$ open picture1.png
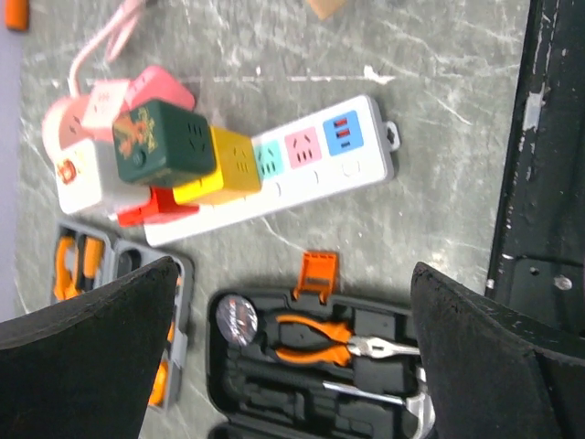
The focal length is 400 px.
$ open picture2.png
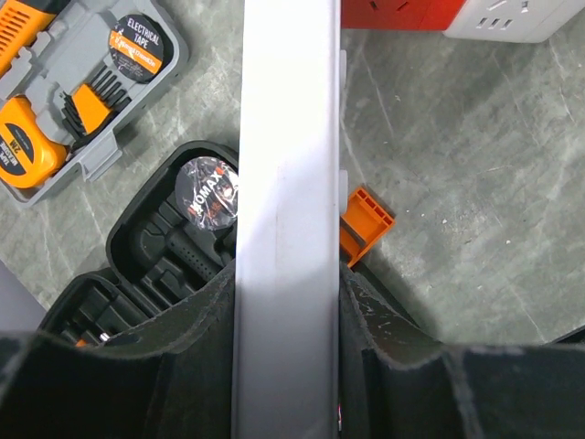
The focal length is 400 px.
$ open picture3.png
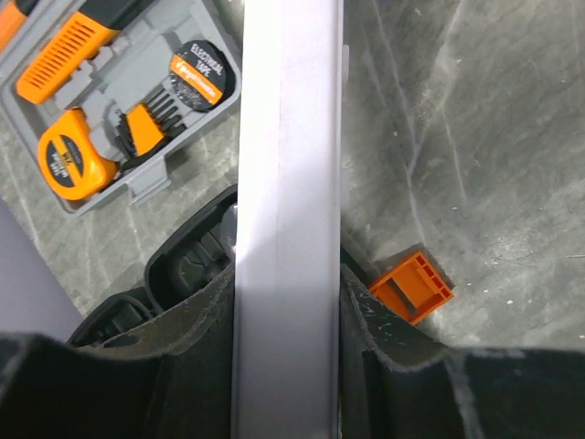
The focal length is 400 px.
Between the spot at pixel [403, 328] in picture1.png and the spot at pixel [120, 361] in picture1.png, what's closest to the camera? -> the spot at pixel [120, 361] in picture1.png
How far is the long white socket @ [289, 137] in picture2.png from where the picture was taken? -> 11.3 cm
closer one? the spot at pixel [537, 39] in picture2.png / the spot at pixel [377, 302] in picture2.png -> the spot at pixel [377, 302] in picture2.png
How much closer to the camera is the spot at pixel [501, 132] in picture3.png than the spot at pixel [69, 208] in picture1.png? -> 14.4 cm
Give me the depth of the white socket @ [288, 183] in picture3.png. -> 11.3 cm
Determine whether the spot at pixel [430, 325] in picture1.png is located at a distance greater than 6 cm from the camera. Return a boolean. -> true
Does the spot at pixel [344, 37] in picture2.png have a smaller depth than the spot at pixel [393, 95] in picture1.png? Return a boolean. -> true
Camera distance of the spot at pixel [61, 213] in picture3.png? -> 36.8 cm
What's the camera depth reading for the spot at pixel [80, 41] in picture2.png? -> 28.7 cm
